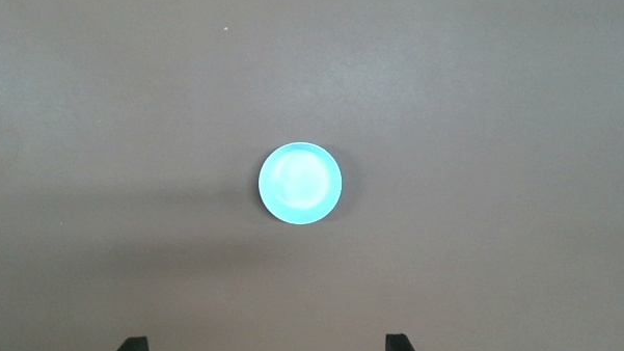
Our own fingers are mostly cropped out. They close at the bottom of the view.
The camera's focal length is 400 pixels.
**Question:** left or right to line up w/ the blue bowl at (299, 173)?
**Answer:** Right.

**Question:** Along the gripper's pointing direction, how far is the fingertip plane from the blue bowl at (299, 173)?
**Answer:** 44.3 cm.

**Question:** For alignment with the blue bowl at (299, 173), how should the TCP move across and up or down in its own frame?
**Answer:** 2.3 cm right, 4.1 cm up.

